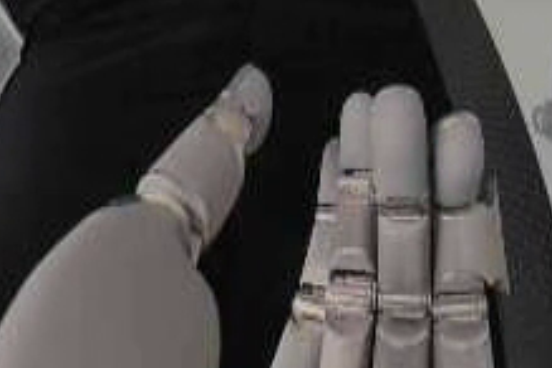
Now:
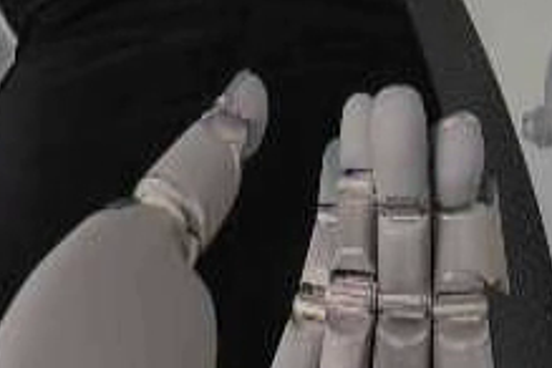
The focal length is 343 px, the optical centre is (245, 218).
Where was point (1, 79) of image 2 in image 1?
[7, 79]
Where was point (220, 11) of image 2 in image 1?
[226, 7]
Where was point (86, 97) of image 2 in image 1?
[93, 95]
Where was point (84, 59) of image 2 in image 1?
[90, 57]
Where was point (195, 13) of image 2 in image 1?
[200, 10]
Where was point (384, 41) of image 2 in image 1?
[391, 35]
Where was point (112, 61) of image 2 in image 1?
[117, 59]
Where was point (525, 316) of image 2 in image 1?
[536, 312]
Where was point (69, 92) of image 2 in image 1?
[75, 90]
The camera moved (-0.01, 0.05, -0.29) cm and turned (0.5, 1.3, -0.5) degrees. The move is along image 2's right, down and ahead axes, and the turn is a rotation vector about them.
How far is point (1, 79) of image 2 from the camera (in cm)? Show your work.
In image 1: (7, 79)
Lens distortion: too large to triangulate
Depth ≈ 132.8 cm
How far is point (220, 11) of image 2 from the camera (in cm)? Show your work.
In image 1: (226, 7)
Lens distortion: too large to triangulate
Depth ≈ 103.8 cm
